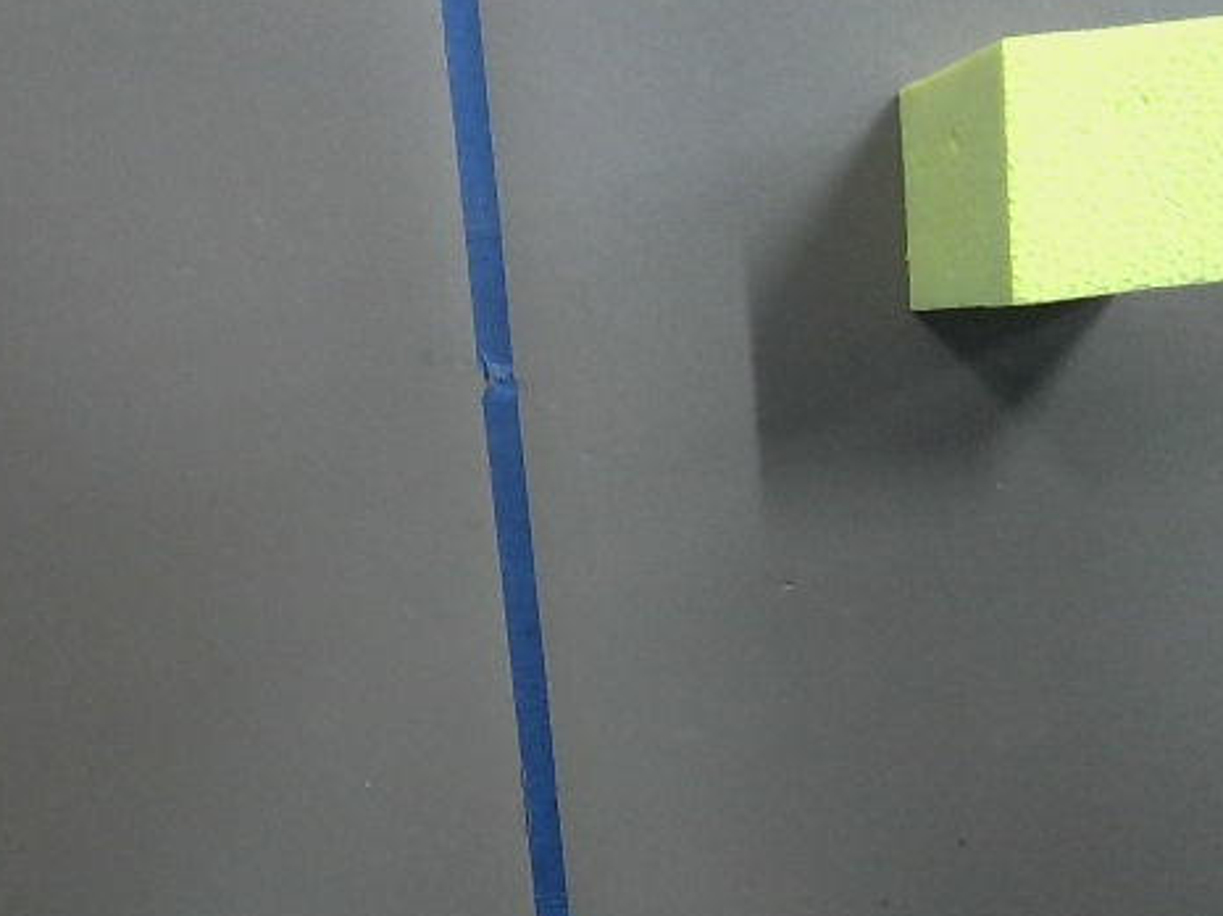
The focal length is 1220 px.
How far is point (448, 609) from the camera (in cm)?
35.1
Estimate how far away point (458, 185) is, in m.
0.335
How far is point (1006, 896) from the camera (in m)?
0.364
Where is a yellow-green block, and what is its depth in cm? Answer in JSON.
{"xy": [1079, 164], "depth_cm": 27.4}
